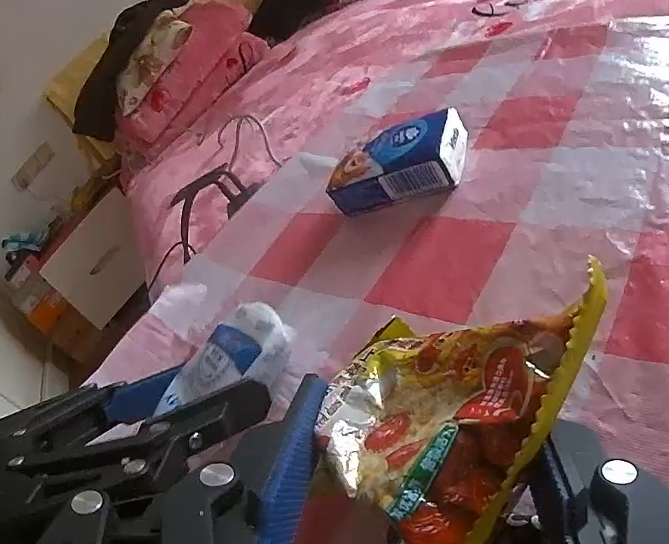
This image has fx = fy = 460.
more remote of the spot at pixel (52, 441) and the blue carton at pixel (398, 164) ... The blue carton at pixel (398, 164)
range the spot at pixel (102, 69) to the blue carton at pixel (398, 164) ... 1731 mm
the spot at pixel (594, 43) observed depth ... 265 mm
